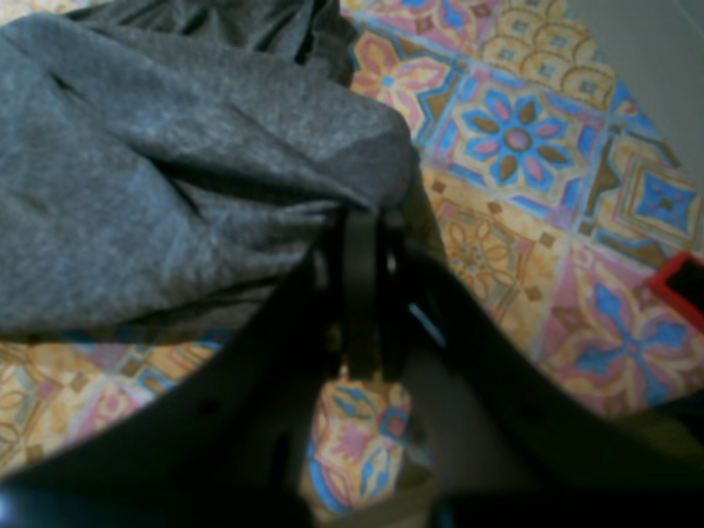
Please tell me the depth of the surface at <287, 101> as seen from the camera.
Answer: It's 17.3 cm away.
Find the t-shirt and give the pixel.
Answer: <119, 160>
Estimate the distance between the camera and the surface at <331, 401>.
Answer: Its depth is about 19.3 cm.
